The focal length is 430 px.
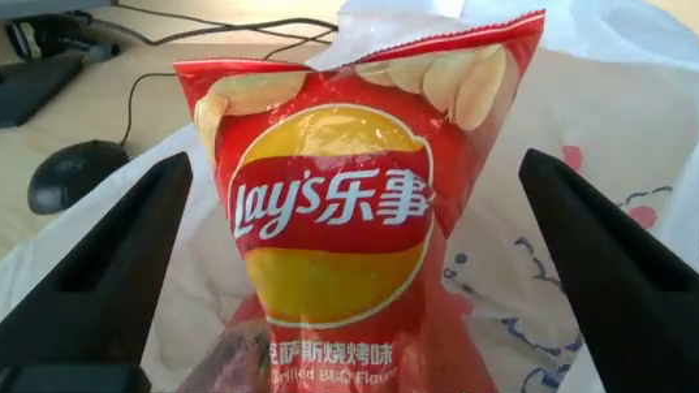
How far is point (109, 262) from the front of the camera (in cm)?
8.2

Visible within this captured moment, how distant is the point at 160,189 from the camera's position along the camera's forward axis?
0.100 metres

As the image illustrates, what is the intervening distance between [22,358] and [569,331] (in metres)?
0.217

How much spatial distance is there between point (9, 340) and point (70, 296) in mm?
10

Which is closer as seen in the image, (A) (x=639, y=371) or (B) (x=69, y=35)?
(A) (x=639, y=371)

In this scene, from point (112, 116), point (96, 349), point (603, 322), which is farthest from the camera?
point (112, 116)

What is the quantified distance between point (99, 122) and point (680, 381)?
0.520 m

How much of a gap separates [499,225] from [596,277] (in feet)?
0.520

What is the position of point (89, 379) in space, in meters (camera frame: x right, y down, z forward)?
(-0.037, 0.026, 0.060)

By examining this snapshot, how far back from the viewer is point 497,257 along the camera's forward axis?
23.8 cm

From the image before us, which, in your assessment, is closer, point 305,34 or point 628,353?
point 628,353

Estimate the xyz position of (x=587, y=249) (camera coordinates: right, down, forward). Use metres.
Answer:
(0.050, 0.011, 0.093)

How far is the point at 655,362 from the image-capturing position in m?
0.075

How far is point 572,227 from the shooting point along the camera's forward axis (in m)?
0.099

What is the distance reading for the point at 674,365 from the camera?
0.233 feet

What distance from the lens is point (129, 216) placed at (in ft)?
0.301

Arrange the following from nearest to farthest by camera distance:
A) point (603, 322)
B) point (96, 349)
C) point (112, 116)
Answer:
point (96, 349) < point (603, 322) < point (112, 116)

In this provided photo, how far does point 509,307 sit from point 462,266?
32 mm

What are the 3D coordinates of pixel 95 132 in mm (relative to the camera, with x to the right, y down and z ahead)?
(-272, -69, 444)

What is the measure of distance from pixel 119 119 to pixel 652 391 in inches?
19.92

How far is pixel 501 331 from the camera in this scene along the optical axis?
218mm

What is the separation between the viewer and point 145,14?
0.581m

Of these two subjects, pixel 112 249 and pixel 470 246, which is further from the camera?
pixel 470 246
